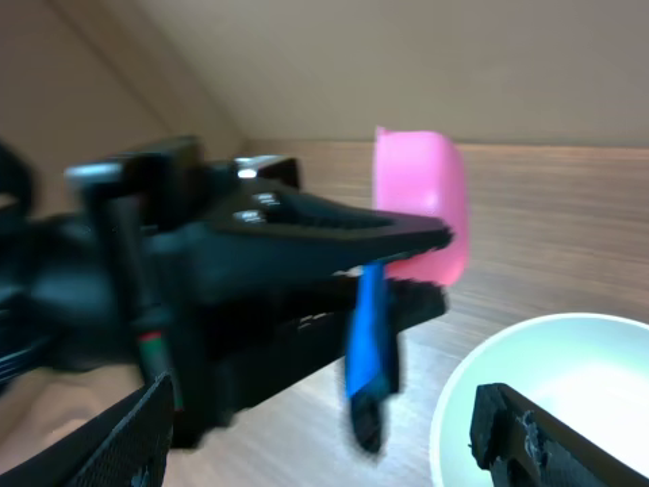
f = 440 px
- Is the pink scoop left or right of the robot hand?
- right
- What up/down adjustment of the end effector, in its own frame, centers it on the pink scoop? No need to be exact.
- up by 3 cm
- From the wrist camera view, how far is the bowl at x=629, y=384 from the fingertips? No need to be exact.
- 27 cm
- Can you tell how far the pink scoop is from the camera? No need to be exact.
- 16 cm
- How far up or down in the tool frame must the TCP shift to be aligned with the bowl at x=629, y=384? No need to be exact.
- down by 13 cm
